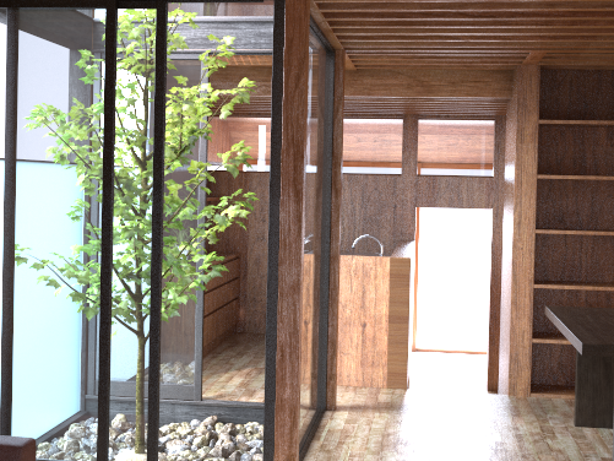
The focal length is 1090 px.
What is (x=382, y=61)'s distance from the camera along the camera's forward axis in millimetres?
7641

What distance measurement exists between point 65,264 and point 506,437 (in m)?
2.87

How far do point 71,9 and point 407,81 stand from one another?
3.64 meters

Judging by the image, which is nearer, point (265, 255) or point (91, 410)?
point (91, 410)

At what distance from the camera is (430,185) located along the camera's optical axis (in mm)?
10177

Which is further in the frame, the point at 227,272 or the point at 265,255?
the point at 265,255

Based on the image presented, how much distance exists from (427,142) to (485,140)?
21.1 inches

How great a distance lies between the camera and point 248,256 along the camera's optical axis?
10396mm

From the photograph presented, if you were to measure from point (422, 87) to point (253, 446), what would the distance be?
3074 millimetres

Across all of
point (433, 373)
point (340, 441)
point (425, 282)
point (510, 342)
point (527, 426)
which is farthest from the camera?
point (425, 282)

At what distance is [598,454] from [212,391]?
2.63m

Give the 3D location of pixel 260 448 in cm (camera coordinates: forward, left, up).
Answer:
(650, 28, -130)

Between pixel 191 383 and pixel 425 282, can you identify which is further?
pixel 425 282

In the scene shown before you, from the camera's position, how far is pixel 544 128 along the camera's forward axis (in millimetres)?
7964

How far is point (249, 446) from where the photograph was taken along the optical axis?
648 centimetres

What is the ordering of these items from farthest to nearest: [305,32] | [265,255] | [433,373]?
[433,373] > [265,255] > [305,32]

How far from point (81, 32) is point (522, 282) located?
12.8ft

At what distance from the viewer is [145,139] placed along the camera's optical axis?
5.00 m

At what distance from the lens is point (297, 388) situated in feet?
16.0

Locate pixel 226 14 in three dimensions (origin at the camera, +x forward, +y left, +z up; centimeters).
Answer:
(698, 52, 140)

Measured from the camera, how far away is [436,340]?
12.4 metres

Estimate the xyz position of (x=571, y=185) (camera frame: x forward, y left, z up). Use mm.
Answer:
(7958, -1901, 324)

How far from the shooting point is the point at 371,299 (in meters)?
7.78
